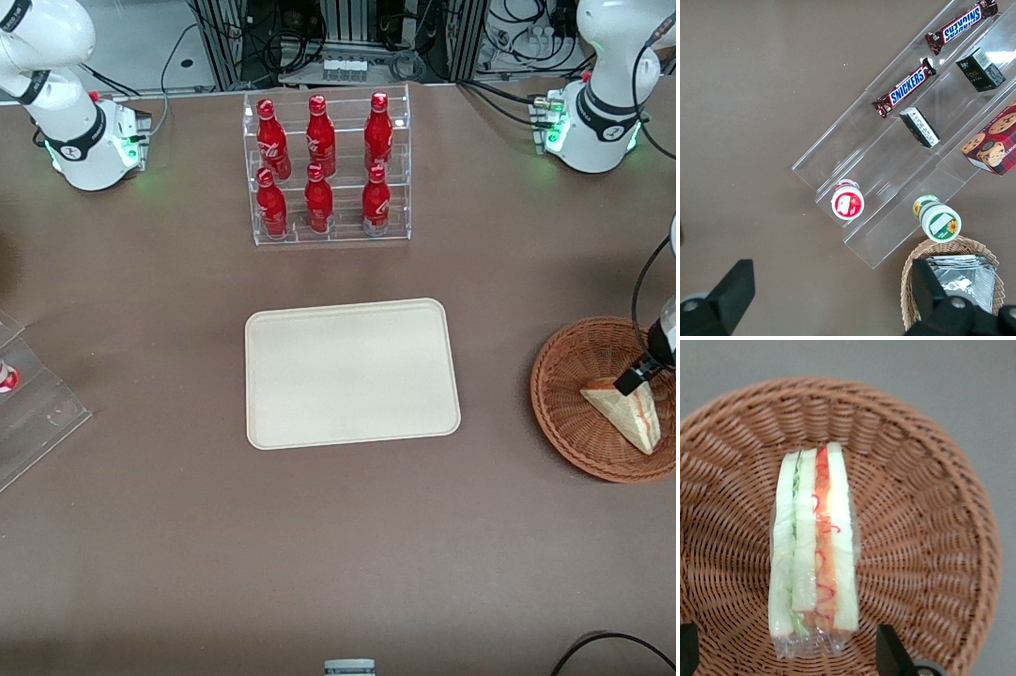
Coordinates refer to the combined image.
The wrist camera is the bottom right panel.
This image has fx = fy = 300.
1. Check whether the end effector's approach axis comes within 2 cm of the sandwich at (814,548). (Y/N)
N
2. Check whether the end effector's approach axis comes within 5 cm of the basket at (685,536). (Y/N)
N
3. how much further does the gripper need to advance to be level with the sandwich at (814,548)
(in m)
0.02 m
